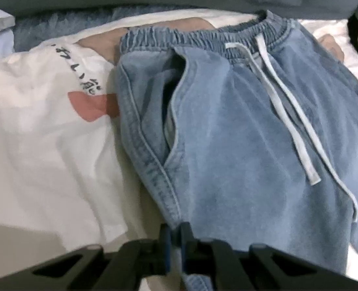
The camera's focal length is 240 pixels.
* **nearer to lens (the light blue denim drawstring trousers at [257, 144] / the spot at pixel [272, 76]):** light blue denim drawstring trousers at [257, 144]
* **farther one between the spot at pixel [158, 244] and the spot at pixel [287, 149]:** spot at pixel [287, 149]
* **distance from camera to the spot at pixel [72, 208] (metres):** 0.183
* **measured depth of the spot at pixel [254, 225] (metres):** 0.221
